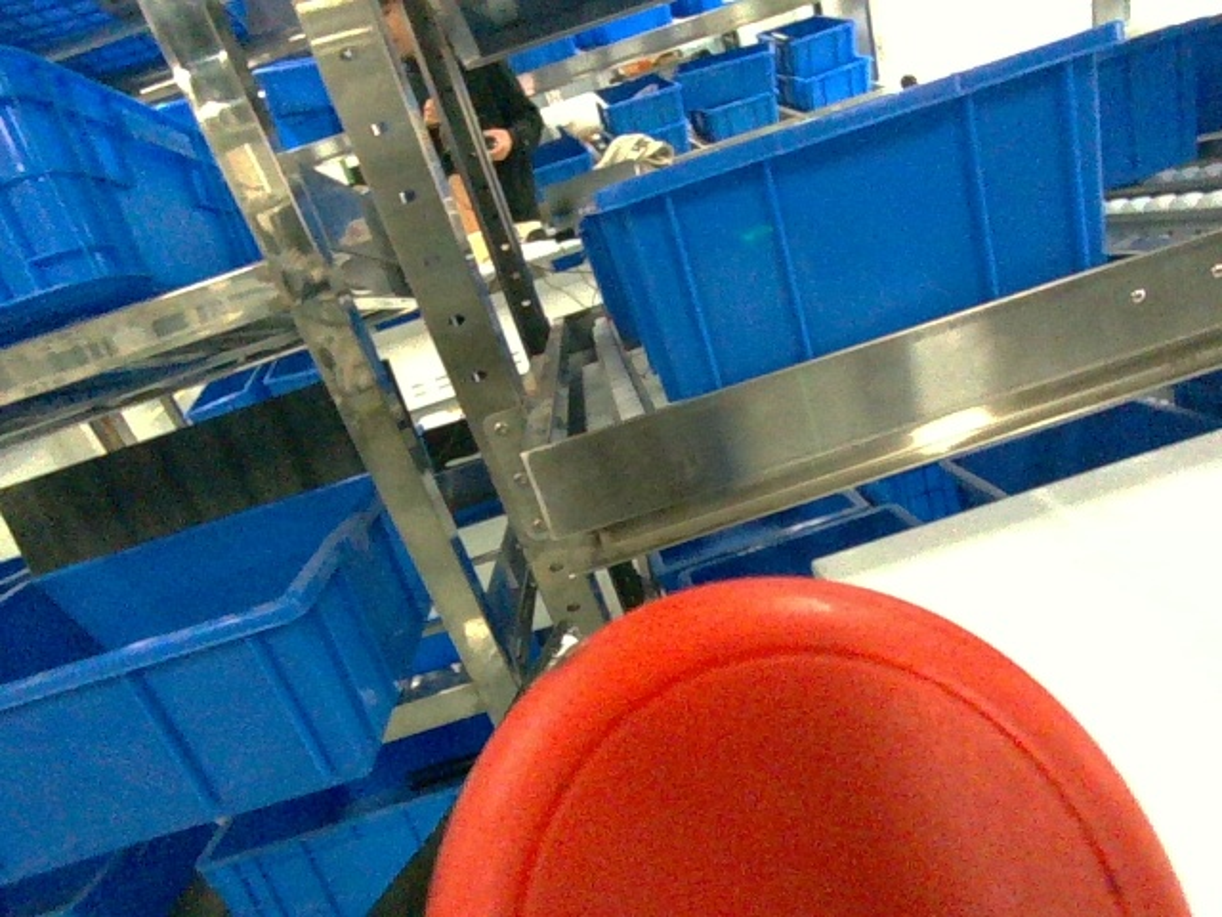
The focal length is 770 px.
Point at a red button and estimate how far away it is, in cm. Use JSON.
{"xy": [823, 765], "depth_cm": 8.4}
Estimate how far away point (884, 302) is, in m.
0.52
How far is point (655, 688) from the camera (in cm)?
8.6
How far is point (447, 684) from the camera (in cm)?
72.4
